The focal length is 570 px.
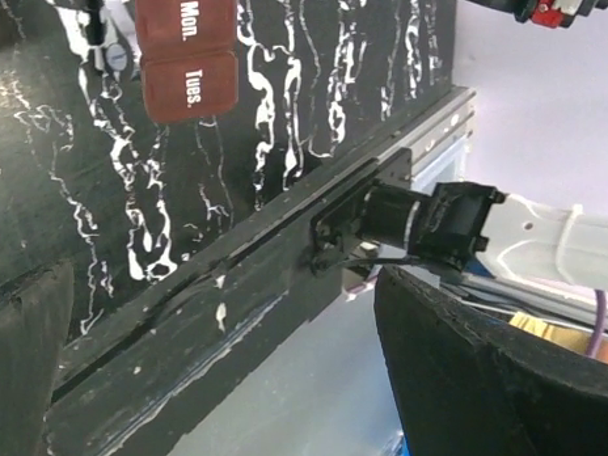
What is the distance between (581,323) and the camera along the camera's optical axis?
0.84m

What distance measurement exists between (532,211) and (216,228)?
0.890 ft

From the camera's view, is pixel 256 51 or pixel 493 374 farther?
pixel 256 51

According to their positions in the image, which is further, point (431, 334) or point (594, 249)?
point (594, 249)

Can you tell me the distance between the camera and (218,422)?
50.8 cm

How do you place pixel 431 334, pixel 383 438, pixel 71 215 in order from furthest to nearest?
1. pixel 383 438
2. pixel 71 215
3. pixel 431 334

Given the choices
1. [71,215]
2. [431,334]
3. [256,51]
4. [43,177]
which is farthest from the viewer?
[256,51]

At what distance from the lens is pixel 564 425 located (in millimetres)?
72

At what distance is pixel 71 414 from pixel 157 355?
7.7 centimetres

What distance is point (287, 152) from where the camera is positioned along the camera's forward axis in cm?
48.8

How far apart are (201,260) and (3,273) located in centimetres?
16.3

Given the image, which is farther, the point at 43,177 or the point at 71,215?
the point at 71,215

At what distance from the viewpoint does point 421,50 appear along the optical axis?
0.66 meters

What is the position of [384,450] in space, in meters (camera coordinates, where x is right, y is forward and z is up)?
(0.123, 0.933, -0.352)

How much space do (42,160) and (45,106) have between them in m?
0.03

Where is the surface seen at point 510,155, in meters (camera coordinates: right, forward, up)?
(0.281, 0.823, 0.102)

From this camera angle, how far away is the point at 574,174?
2.578 feet

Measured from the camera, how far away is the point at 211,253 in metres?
0.44

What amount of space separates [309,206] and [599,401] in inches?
18.82

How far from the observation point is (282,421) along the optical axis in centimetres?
60.9

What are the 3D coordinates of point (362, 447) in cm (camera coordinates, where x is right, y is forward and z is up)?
(8.0, 84.4, -31.6)

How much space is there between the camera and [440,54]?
69.9 cm

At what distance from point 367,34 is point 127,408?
39.5cm
